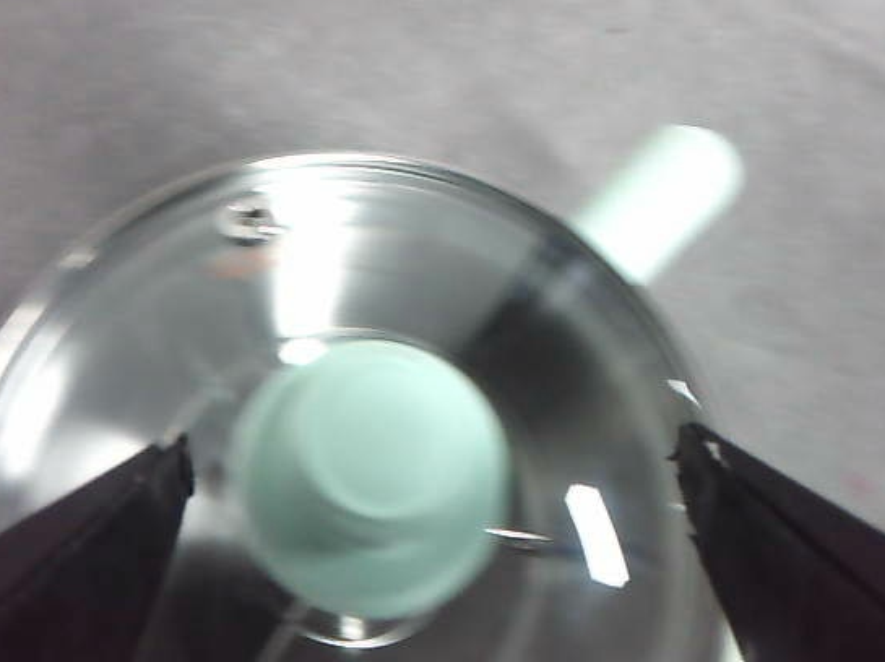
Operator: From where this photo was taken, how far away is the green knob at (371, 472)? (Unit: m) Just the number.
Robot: 0.114
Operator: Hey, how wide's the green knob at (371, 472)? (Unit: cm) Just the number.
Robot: 4.9
